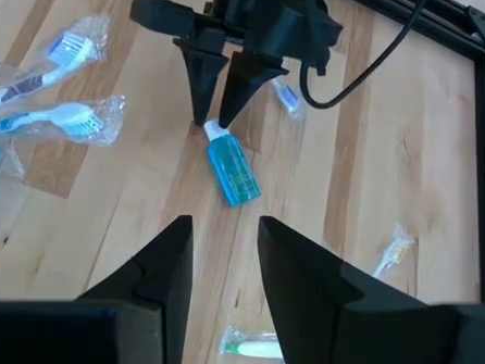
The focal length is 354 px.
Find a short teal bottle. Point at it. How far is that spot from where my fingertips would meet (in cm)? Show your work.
Where the fingertips would meet: at (227, 229), depth ≈ 10.9 cm
Short teal bottle: at (233, 174), depth ≈ 35.2 cm
Ahead = object depth − fingertip depth = 35.2 − 10.9 = 24.3 cm
Right of the fingertips ≈ 3.0 cm
Down from the fingertips ≈ -1.4 cm
Total distance = √(ahead² + right² + down²) = √(24.3² + 3.0² + (-1.4)²) = 24.5 cm
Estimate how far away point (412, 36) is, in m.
0.523
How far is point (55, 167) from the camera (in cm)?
32.2
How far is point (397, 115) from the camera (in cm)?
46.8
